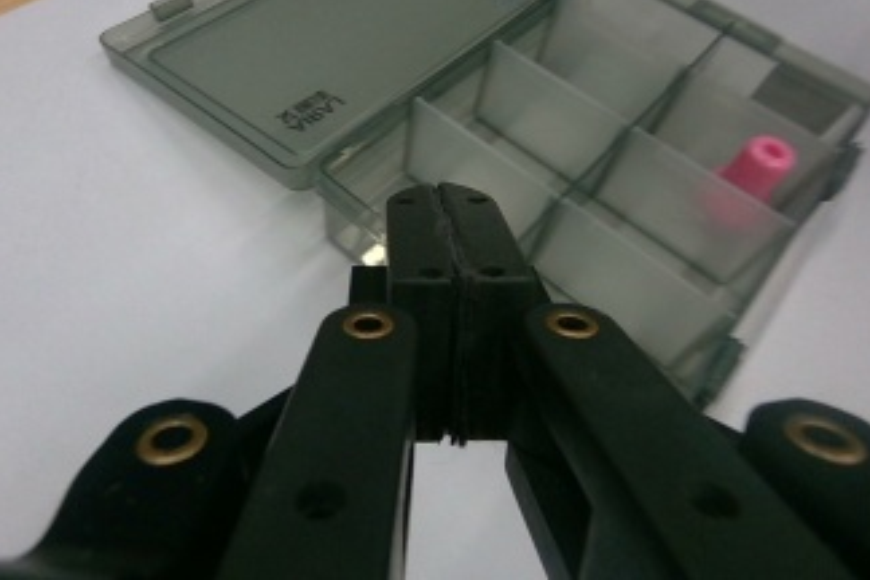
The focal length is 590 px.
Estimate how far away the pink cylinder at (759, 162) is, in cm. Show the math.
True size ≈ 1.7 cm
Edges: (741, 149), (780, 178)
Apparent size = √((780 − 741)² + (178 − 149)²) = 49 px
Distance from the camera = focal length × true size ÷ apparent size = 590 × 1.7 ÷ 49 = 20.5 cm
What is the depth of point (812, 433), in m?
0.062
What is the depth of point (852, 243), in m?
0.249
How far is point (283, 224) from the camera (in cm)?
22.8
